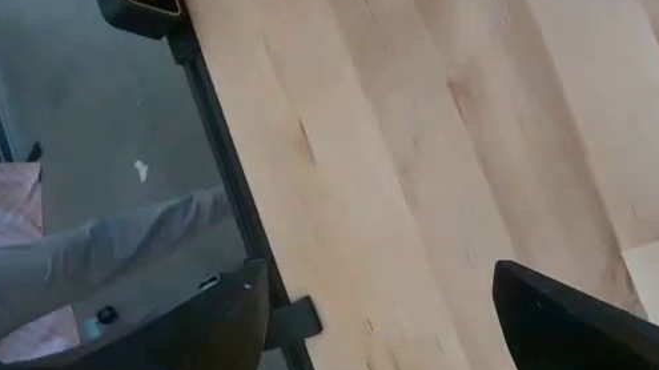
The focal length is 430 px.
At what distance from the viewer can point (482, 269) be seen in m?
0.229

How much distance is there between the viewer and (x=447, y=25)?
234 millimetres

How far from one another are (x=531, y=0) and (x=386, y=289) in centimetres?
17.4

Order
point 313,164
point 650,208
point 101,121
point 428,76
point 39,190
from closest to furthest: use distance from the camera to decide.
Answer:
1. point 650,208
2. point 428,76
3. point 313,164
4. point 101,121
5. point 39,190

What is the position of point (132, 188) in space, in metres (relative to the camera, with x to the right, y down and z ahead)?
(-0.679, 0.013, 1.516)

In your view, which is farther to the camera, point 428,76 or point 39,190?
point 39,190

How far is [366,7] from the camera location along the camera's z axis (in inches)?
10.06

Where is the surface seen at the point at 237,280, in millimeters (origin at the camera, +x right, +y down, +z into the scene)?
(-19, 20, 91)

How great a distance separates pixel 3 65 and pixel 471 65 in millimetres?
2253

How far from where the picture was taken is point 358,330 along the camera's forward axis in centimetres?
26.7

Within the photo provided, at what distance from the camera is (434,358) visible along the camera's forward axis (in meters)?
0.244

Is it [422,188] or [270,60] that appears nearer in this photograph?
[422,188]

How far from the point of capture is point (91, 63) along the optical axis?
63.15 inches

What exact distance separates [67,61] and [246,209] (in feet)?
5.654

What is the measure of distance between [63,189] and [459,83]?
6.078ft

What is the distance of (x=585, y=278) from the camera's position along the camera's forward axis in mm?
206

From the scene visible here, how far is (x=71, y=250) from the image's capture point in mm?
858

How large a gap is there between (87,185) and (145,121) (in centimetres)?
39.8

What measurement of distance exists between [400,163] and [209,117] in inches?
5.88

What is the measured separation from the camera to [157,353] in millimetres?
61

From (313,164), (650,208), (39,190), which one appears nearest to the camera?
(650,208)

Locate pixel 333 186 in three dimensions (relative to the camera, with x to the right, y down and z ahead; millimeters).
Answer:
(3, 1, 271)

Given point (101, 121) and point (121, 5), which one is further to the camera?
point (101, 121)
